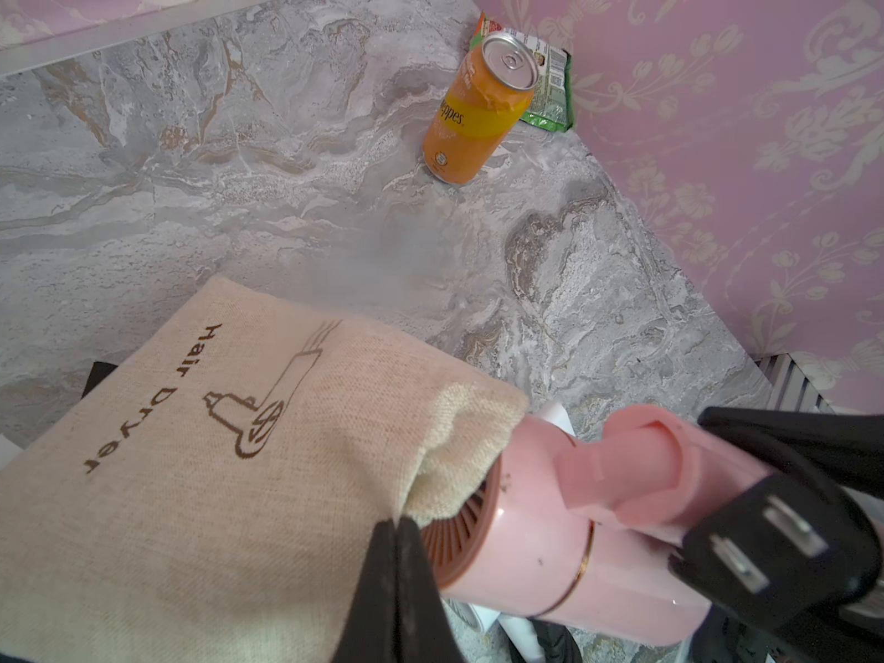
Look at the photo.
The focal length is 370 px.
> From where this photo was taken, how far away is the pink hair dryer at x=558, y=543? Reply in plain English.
Looks like 112 mm.
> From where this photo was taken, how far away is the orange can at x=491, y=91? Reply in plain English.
Looks like 295 mm.
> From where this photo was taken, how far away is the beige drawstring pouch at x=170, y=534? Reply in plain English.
Looks like 124 mm.
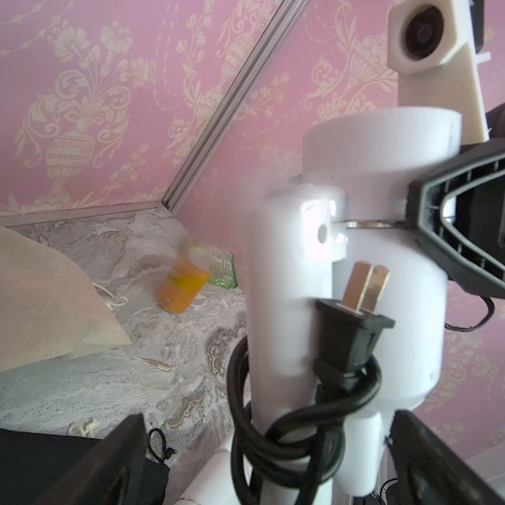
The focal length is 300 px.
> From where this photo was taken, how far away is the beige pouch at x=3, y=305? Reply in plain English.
Looks like 327 mm.
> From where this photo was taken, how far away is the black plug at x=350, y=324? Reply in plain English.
Looks like 88 mm.
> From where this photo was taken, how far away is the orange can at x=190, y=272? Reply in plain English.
Looks like 508 mm.
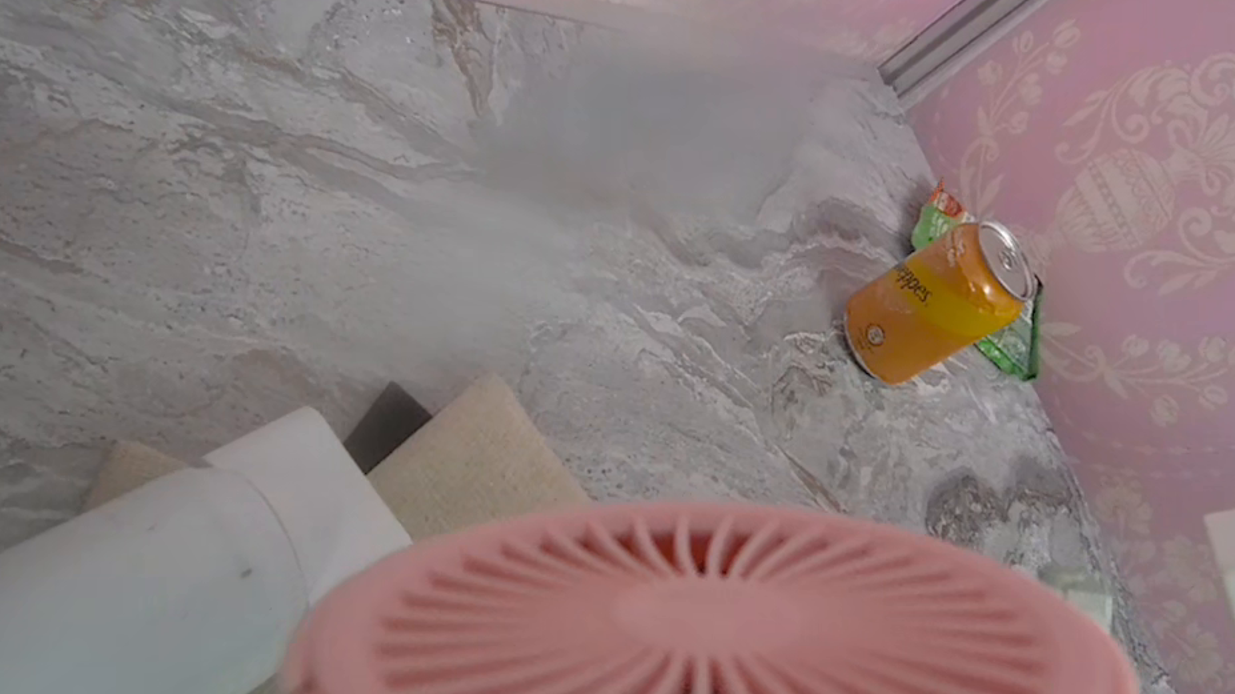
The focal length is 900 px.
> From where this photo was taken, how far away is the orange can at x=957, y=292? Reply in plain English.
Looks like 543 mm.
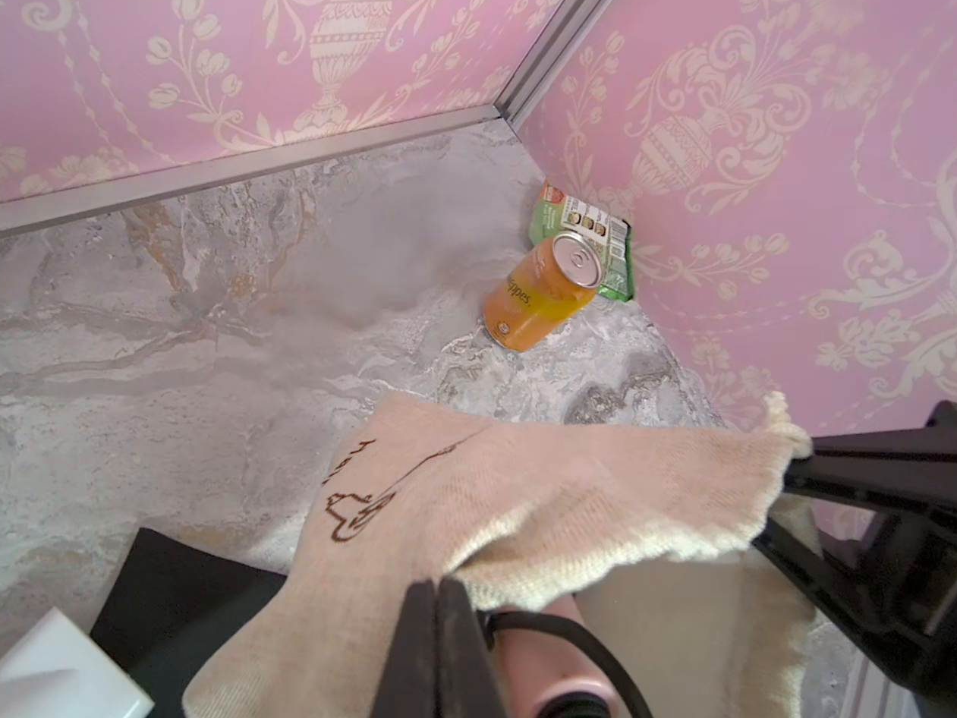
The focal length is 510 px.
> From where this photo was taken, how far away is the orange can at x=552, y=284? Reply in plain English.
Looks like 429 mm.
